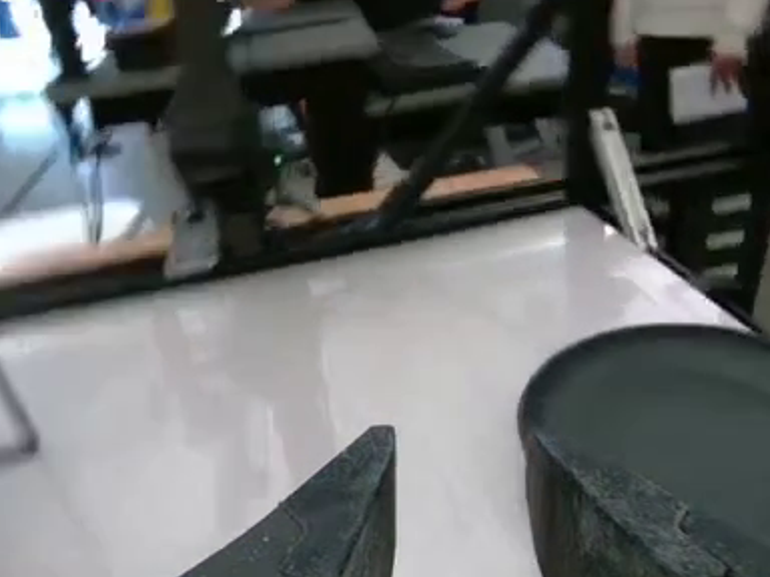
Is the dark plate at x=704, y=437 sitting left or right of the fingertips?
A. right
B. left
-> A
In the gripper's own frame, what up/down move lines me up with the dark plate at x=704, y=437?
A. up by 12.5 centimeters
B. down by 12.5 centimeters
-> B
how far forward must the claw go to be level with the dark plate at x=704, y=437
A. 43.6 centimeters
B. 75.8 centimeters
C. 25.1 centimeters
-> C
